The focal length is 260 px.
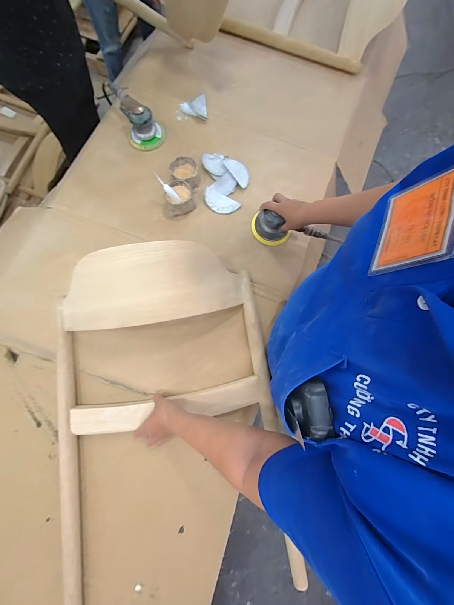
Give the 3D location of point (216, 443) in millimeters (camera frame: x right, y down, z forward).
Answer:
(-17, 228, 416)

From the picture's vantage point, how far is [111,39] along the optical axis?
1.308 metres

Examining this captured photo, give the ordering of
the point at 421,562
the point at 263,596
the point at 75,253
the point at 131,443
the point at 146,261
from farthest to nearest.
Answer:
the point at 263,596 → the point at 75,253 → the point at 131,443 → the point at 146,261 → the point at 421,562

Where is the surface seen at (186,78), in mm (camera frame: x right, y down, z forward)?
(-134, -735, 843)

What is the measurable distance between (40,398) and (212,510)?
19.68 inches

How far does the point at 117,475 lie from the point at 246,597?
3.844ft

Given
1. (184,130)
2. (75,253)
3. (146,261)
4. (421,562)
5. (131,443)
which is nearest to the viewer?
(421,562)

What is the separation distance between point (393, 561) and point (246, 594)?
159.6 centimetres

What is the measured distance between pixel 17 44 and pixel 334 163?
3.046 ft

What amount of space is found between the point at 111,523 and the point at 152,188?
853 mm

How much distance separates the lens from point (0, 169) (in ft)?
4.870

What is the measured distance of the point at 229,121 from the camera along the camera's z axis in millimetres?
832

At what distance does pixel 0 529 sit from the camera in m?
0.564

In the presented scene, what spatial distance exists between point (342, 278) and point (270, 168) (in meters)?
0.639

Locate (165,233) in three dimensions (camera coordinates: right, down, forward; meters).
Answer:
(-0.176, -0.198, 0.737)

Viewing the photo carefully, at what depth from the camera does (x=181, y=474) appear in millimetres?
632

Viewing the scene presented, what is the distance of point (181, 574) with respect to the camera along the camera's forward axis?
56.6 centimetres

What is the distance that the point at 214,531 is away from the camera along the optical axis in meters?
0.600

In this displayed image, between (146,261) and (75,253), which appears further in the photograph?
(75,253)

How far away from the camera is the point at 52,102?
0.810 metres

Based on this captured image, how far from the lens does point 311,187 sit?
2.675 feet

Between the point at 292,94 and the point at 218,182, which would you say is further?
the point at 292,94

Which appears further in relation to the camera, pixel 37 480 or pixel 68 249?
pixel 68 249
